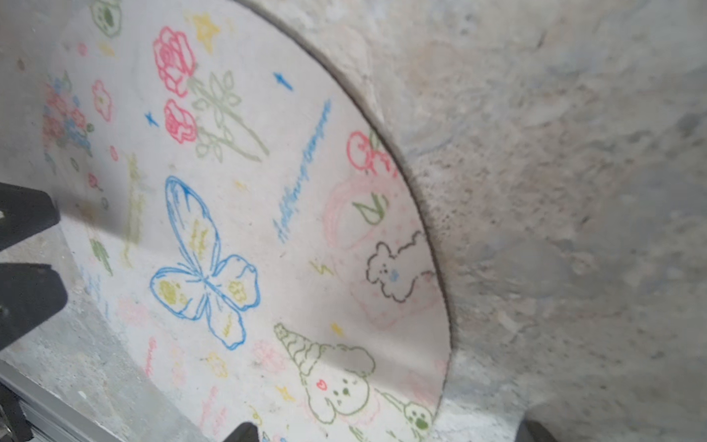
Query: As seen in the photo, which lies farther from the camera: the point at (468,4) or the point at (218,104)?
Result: The point at (218,104)
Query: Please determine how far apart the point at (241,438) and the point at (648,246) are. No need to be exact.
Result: Approx. 102 millimetres
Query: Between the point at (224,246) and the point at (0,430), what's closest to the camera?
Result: The point at (224,246)
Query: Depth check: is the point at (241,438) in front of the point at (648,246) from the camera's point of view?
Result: Nope
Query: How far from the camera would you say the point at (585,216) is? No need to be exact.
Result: Approx. 66 millimetres
